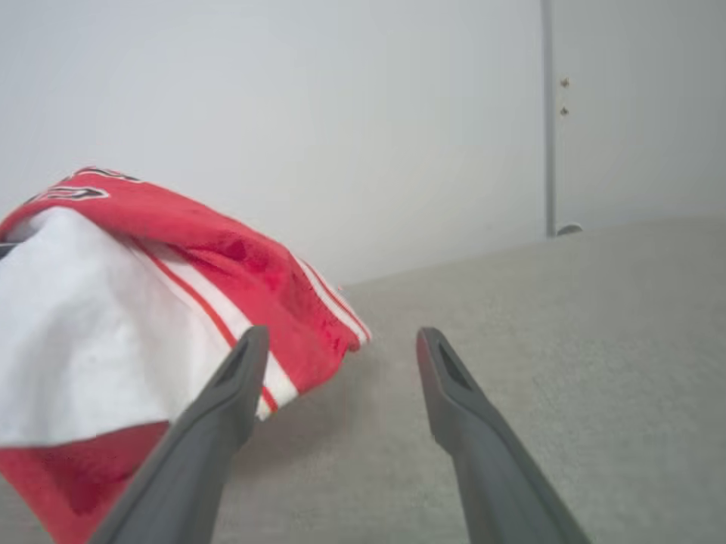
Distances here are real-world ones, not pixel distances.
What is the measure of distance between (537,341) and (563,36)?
1.523 feet

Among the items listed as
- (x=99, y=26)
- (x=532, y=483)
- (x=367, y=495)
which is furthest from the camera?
(x=99, y=26)

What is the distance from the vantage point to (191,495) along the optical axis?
58 millimetres

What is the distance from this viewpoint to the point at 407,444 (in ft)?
0.69

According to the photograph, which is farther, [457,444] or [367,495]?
[367,495]

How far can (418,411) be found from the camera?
0.747 ft

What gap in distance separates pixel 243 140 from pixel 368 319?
340 mm

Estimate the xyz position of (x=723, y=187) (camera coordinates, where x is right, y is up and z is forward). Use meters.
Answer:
(0.569, 0.134, 0.612)

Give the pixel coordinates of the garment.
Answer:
[82, 341]

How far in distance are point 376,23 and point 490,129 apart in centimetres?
19.8

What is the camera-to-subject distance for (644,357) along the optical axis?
0.23 meters

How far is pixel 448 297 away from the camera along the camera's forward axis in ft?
1.11

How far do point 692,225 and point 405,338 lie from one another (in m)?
0.30

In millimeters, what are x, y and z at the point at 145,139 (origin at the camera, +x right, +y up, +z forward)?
(-304, 186, 514)

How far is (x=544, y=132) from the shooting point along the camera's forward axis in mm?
542

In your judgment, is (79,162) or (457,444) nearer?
(457,444)

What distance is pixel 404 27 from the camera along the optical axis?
47.8 centimetres

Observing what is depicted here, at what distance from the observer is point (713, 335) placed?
0.764 feet
